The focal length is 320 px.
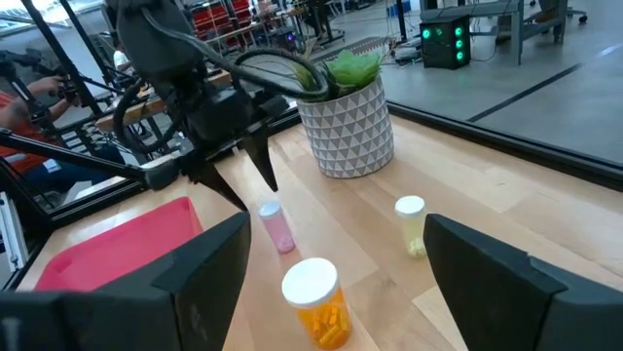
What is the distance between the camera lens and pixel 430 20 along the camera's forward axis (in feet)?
12.13

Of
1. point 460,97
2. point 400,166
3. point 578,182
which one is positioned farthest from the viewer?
point 460,97

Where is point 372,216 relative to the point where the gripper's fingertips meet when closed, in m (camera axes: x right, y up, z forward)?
(0.068, -0.035, 0.283)

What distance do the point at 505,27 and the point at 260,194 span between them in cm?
432.3

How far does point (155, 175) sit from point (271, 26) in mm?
4695

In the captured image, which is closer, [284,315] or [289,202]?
[284,315]

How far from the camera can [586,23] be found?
12.543 ft

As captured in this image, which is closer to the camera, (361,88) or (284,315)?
(284,315)

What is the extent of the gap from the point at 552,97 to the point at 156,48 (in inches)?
122.66

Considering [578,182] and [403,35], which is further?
[403,35]

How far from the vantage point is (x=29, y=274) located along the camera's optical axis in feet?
1.70

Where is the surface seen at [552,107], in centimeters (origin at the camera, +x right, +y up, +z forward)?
(186.3, 51.0, 238.0)

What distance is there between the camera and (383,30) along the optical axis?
506.2 cm

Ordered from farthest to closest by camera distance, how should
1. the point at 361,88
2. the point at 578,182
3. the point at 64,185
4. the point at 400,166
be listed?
the point at 64,185
the point at 400,166
the point at 361,88
the point at 578,182

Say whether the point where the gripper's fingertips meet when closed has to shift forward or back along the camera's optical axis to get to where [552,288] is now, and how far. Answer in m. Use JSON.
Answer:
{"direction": "back", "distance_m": 0.050}

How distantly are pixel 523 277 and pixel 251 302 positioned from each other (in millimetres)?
307

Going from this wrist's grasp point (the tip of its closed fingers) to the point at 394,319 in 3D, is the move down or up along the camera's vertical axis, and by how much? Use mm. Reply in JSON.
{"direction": "down", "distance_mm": 106}

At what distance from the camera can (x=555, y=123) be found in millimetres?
2190

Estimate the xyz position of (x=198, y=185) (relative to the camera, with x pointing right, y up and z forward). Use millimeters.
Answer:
(-226, -23, 634)

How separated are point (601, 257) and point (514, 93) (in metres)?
3.07

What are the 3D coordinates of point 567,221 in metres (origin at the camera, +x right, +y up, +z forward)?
(0.249, -0.046, 0.300)

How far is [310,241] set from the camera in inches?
15.28

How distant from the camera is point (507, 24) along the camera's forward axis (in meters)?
3.67

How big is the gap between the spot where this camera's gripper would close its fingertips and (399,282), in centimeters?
22.1

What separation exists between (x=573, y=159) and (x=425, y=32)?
4001mm

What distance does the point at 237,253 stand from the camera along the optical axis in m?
0.09

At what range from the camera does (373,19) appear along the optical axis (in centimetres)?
509.2
